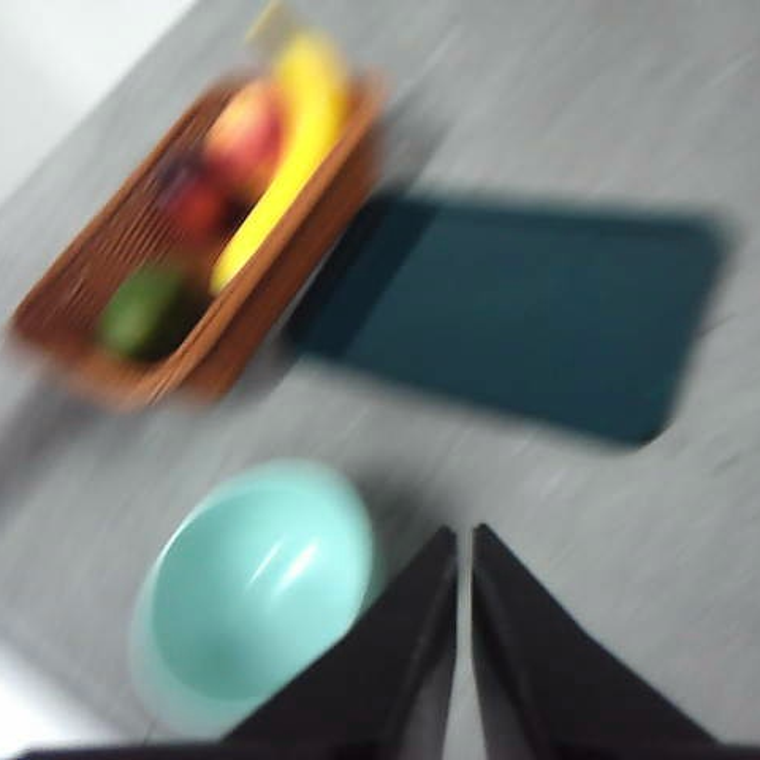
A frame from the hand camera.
**Question:** jaws right of the bowl at pixel x=255, y=596? (Y/N)
**Answer:** Y.

**Question:** Along the horizontal axis, is the tray at pixel x=521, y=307 left of the end effector? (Y/N)
**Answer:** N.

**Question:** Would the gripper fingertips overshoot the tray at pixel x=521, y=307 given a forward move of 19 centimeters? (Y/N)
**Answer:** N.

**Question:** Image-space vertical direction needed to move the tray at pixel x=521, y=307 onto the bowl at pixel x=255, y=596: up or down?
**Answer:** down

